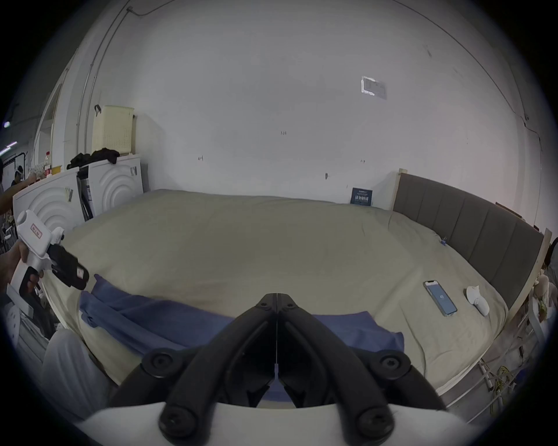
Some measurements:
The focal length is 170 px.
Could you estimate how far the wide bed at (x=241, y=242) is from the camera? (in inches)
20.8
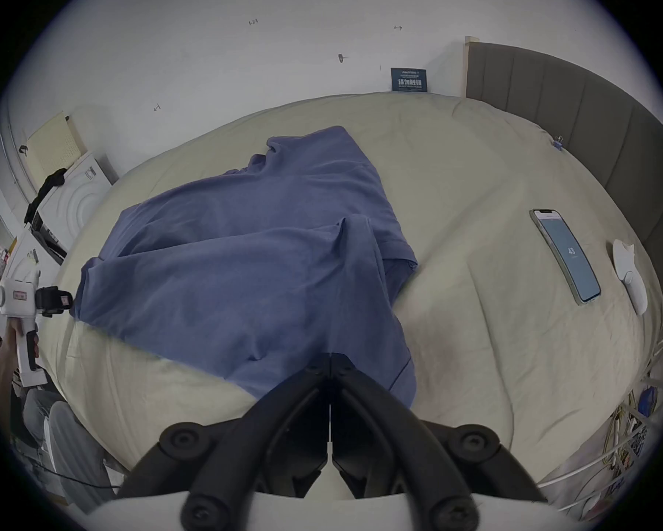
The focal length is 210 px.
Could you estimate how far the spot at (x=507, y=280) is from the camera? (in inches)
6.0
